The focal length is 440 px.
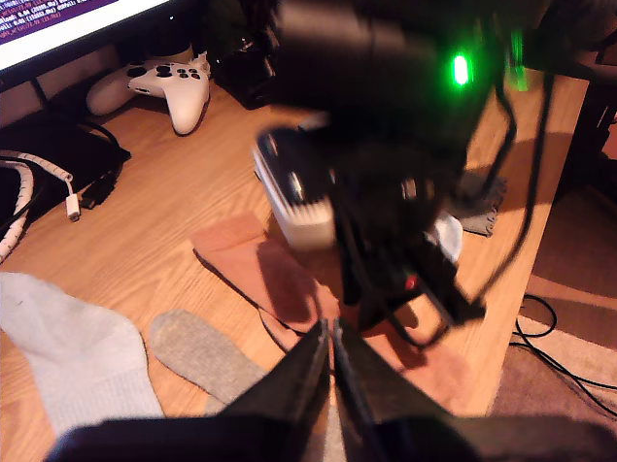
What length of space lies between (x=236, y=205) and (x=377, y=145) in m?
0.250

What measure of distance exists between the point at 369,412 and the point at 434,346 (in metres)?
0.270

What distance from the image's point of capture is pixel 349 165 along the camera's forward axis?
22.4cm

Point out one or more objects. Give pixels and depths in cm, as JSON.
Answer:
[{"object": "pink sock", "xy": [261, 261], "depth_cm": 36.7}]

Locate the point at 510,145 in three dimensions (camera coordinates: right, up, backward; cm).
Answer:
(23.5, 10.0, -51.1)

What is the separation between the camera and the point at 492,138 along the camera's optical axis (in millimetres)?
524

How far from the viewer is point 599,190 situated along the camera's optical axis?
152.4 cm

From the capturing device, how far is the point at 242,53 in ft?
2.065

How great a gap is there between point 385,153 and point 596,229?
1537 mm

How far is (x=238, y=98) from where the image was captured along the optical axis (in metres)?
0.597

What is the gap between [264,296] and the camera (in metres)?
0.347

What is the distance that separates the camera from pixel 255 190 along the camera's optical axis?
0.468 metres

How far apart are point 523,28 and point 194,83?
448 mm

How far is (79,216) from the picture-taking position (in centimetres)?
44.5

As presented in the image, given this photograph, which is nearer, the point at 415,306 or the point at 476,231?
the point at 415,306

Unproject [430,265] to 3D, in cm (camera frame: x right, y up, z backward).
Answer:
(6.7, -1.9, -23.9)

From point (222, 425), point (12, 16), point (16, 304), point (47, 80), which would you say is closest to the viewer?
point (222, 425)

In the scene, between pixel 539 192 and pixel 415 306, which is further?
pixel 539 192
